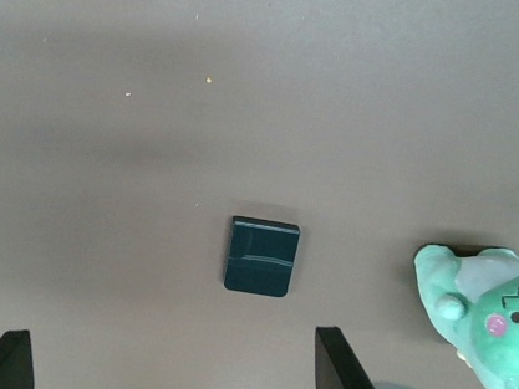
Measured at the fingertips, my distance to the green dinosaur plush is 32.7 cm.
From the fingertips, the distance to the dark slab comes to 36.8 cm.
